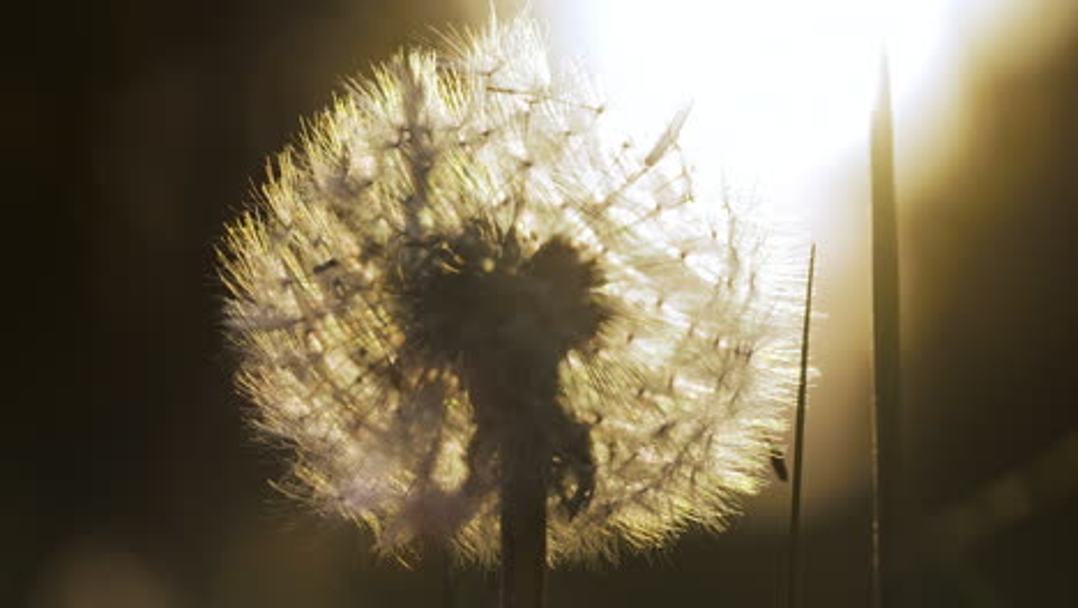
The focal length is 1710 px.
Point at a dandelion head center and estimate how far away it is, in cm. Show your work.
Location: (512, 348)
Endpoints: (475, 224), (570, 514)
Size in the image = √((570 − 475)² + (514 − 224)²) = 305 px
Physical size ≈ 2.3 cm
Depth = focal length × physical size ÷ size in the image = 1710 × 2.3 ÷ 305 = 12.9 cm
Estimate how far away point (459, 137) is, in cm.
13.4
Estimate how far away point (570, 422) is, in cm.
13.0
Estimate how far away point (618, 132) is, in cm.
13.7
